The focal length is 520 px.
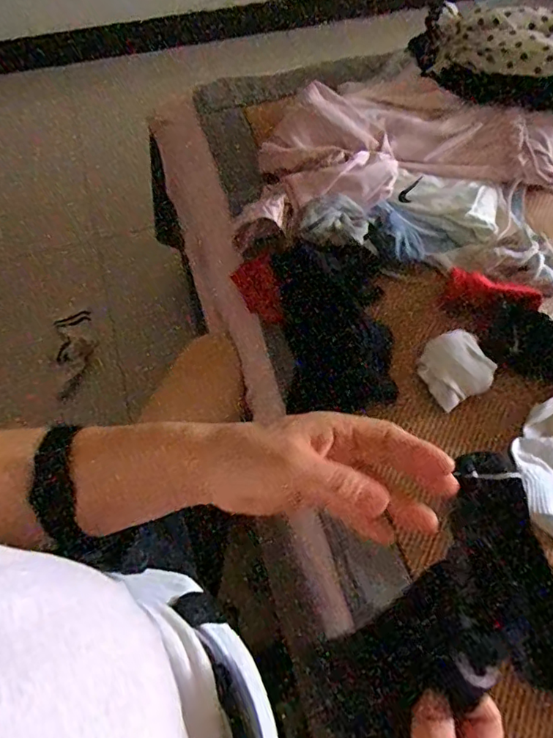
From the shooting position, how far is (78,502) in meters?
0.37

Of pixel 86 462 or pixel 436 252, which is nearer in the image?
pixel 86 462

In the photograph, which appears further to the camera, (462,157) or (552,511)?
(462,157)

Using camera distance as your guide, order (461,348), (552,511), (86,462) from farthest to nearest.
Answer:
(461,348) → (552,511) → (86,462)

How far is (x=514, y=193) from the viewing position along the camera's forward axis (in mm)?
714

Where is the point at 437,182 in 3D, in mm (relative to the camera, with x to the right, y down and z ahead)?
(238, -278, 734)

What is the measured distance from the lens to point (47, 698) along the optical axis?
218 millimetres

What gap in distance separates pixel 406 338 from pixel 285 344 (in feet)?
0.51

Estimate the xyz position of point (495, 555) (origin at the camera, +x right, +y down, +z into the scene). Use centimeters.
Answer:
(22.8, 18.9, 56.6)

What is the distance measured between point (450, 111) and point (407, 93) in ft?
0.23

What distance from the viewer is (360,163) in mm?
665

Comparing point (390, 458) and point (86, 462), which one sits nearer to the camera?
point (390, 458)

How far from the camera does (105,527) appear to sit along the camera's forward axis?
0.37 meters

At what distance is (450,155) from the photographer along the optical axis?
737 mm

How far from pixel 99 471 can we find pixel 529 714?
448mm

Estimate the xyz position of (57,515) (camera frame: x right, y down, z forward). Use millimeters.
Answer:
(-148, 96, 370)

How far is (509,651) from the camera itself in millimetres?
536

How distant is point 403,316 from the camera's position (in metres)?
0.66

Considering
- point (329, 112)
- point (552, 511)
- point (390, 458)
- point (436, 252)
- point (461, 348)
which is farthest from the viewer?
point (329, 112)

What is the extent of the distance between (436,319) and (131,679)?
0.52 metres

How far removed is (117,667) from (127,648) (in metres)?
0.01

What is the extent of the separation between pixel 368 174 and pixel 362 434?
451mm

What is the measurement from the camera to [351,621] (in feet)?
1.75
